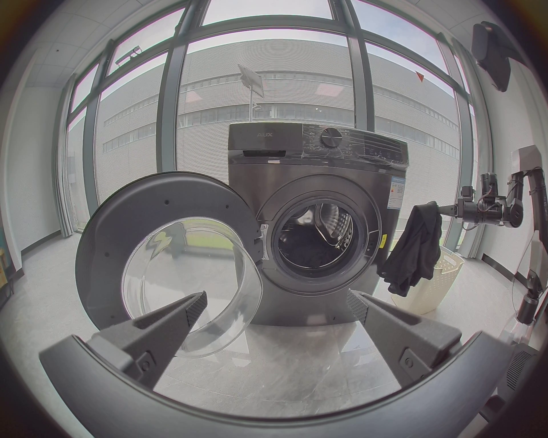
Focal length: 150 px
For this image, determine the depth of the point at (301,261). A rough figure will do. Roughly 24 inches.
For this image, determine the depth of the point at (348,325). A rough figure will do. Roughly 24 inches.
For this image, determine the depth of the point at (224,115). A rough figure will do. Roughly 36 inches.
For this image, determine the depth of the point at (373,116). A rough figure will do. Roughly 29 inches.
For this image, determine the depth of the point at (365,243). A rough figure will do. Roughly 19 inches.
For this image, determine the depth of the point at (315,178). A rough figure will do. Roughly 16 inches.
